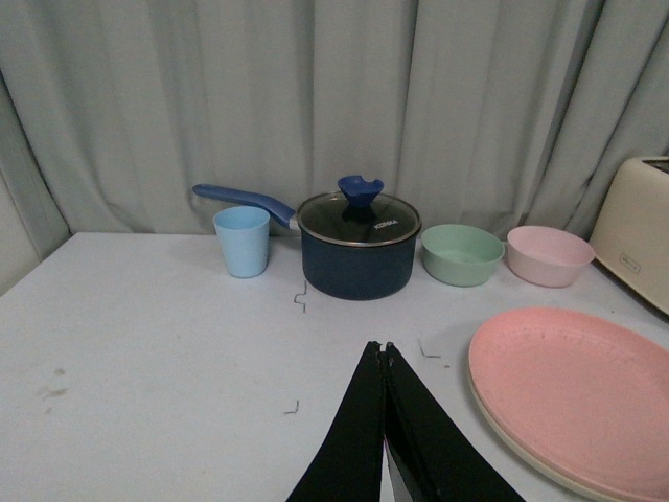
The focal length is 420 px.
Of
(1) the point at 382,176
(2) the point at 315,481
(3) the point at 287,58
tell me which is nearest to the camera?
(2) the point at 315,481

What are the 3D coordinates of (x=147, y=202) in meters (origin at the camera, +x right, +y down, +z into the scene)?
(-0.292, -0.086, 0.652)

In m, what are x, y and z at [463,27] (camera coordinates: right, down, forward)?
(0.156, -0.277, 0.499)

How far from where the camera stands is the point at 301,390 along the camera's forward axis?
0.423m

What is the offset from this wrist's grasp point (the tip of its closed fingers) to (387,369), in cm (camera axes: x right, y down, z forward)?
(0.2, 0.2, -1.5)

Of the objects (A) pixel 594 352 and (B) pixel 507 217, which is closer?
(A) pixel 594 352

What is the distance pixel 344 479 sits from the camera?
6.1cm

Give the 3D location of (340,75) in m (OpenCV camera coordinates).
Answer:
(0.008, -0.234, 0.536)

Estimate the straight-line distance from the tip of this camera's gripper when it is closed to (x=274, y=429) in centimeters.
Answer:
31.8

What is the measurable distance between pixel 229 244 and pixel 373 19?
334 millimetres

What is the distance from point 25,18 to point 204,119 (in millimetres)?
225

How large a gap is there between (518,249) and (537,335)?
21.4 cm

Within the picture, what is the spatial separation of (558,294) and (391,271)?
0.804 feet

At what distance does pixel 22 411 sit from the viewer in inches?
15.58

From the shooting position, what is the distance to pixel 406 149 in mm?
590

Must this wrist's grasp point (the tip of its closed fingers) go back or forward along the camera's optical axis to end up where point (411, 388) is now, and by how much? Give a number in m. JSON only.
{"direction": "back", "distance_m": 0.021}

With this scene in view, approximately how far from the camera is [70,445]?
36.6 centimetres

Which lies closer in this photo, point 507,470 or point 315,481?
point 315,481

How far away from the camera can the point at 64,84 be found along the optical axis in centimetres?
54.5

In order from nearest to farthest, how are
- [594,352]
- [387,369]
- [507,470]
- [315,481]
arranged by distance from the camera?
[315,481], [387,369], [507,470], [594,352]

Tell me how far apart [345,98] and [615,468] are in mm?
488

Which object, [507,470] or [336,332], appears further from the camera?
[336,332]

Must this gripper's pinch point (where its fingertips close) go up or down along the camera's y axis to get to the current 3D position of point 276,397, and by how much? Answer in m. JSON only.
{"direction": "down", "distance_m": 0.119}

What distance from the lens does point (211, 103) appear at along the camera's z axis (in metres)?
0.556

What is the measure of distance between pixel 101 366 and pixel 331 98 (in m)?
0.425

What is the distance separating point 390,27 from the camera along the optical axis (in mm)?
506

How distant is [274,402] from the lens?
0.409m
